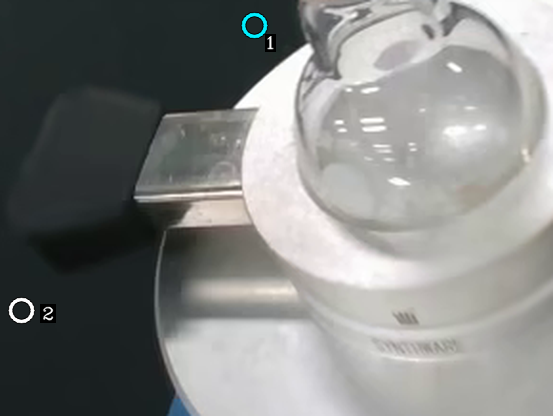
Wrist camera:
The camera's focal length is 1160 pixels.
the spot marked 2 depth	0.410m
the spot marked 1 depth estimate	0.454m
